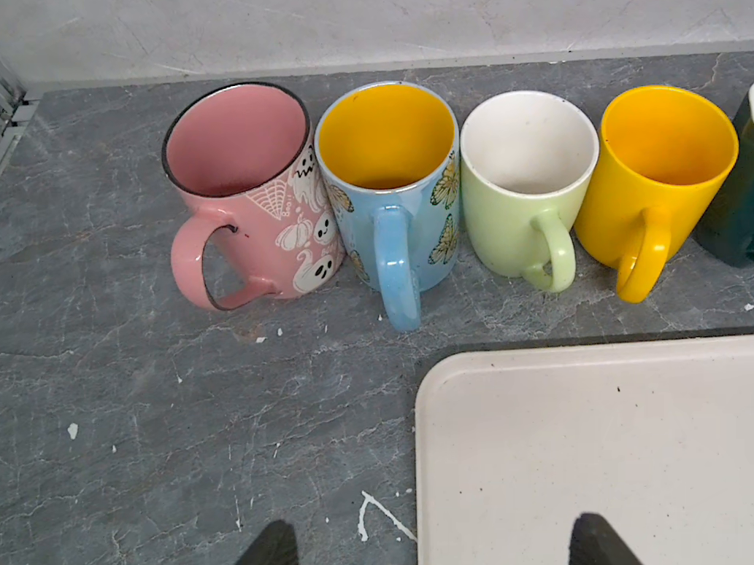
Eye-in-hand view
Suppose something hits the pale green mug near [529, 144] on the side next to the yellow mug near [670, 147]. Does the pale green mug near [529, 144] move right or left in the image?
left

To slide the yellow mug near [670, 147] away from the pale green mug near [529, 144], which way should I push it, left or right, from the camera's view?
right

